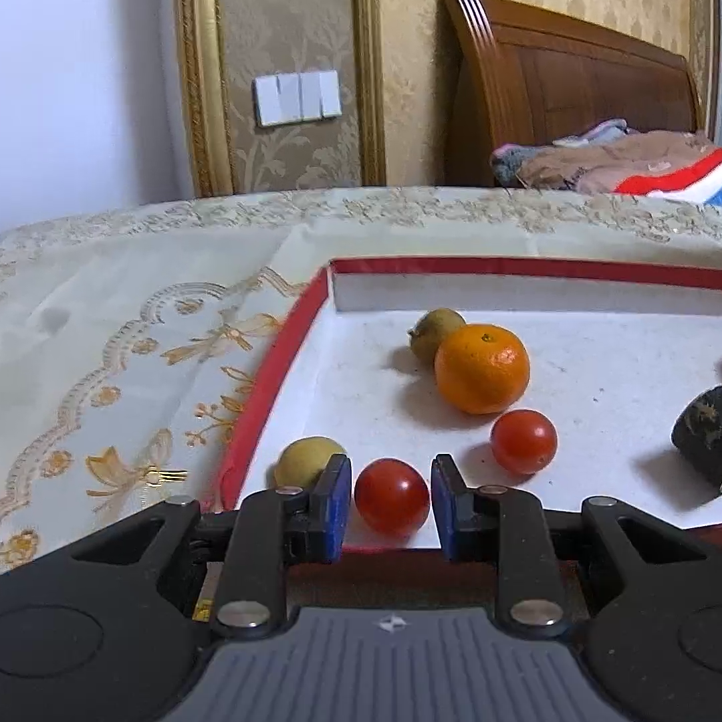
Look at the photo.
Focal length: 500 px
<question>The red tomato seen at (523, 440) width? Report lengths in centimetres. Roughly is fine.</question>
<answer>3 centimetres</answer>
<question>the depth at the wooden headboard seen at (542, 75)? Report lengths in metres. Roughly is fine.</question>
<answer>1.20 metres</answer>
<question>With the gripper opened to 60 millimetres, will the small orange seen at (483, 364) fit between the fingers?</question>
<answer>Yes</answer>
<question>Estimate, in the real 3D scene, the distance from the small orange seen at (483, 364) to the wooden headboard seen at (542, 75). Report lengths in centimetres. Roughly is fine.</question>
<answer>130 centimetres</answer>
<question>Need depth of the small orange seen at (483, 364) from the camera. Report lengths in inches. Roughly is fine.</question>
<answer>9 inches</answer>
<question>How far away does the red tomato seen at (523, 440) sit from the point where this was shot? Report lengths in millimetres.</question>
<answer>190 millimetres</answer>
